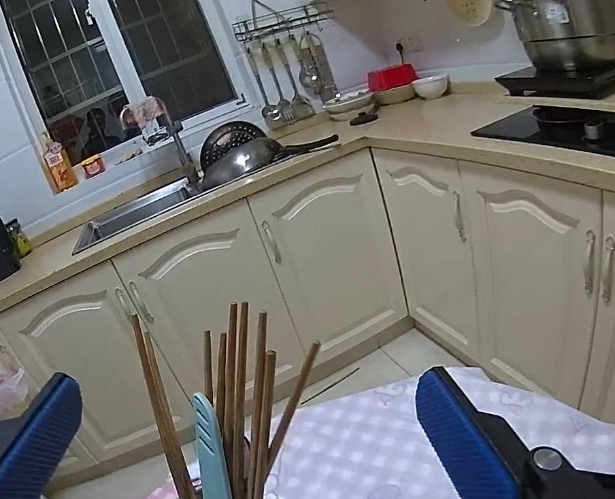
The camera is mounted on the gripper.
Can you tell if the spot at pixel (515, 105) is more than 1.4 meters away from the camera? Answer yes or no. No.
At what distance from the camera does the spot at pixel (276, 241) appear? The distance from the camera to the spot at pixel (276, 241) is 1.277 meters.
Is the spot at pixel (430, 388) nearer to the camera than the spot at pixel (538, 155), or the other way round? Comparing how far the spot at pixel (538, 155) and the spot at pixel (430, 388) are from the camera, the nearer is the spot at pixel (430, 388).
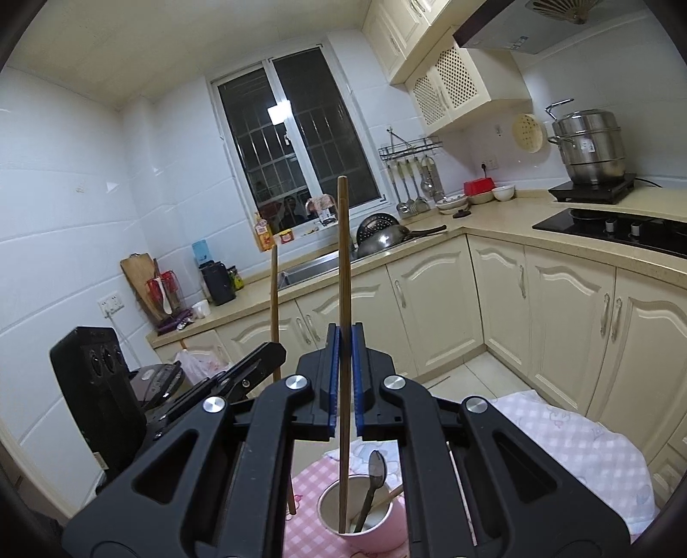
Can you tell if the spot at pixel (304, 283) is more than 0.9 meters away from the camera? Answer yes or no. Yes.
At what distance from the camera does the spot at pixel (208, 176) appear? The distance from the camera to the spot at pixel (208, 176) is 1.493 meters.
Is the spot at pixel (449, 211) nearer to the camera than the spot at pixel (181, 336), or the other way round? Comparing how far the spot at pixel (181, 336) and the spot at pixel (449, 211) are from the camera, the nearer is the spot at pixel (181, 336).
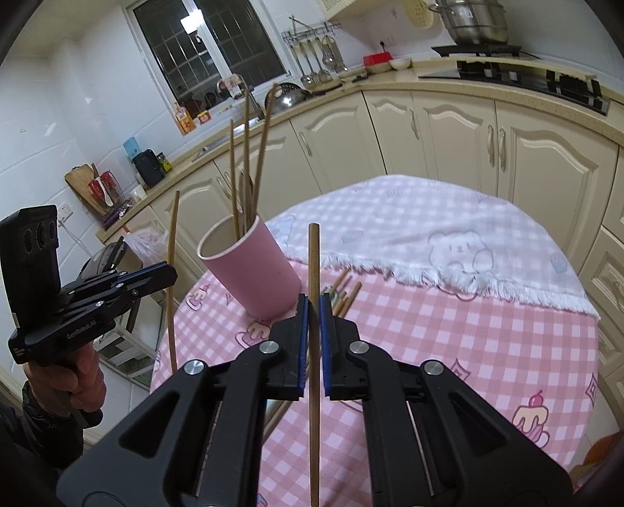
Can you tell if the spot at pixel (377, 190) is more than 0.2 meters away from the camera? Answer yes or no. Yes.
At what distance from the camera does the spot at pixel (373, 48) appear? The distance from the camera to the spot at pixel (373, 48) is 1.438 meters.
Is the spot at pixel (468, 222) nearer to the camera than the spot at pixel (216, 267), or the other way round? Comparing how far the spot at pixel (216, 267) and the spot at pixel (468, 222) are from the camera, the nearer is the spot at pixel (216, 267).
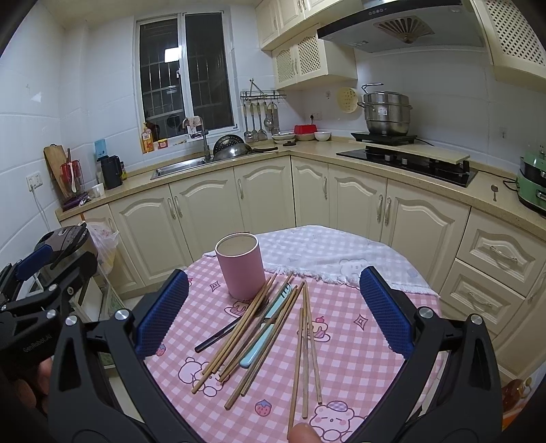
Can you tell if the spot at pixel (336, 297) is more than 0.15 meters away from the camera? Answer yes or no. Yes.
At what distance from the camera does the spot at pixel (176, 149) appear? The distance from the camera to the spot at pixel (176, 149) is 1.629 meters.
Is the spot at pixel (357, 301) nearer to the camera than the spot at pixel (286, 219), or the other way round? Comparing how far the spot at pixel (286, 219) and the spot at pixel (357, 301) are from the camera, the nearer is the spot at pixel (357, 301).
